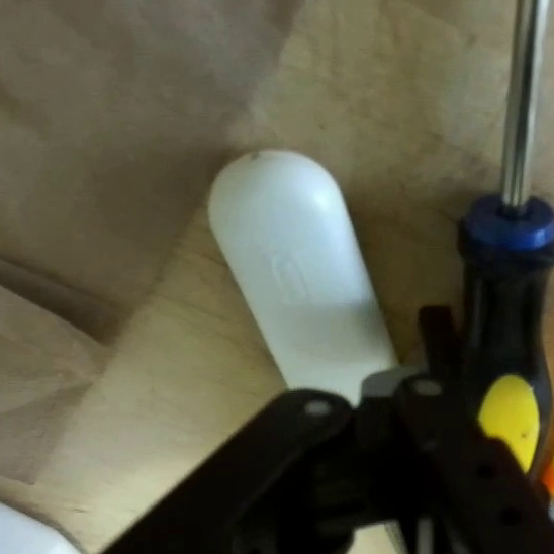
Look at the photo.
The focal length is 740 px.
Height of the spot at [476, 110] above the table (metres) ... 0.00
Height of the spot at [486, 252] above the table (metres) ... 0.02
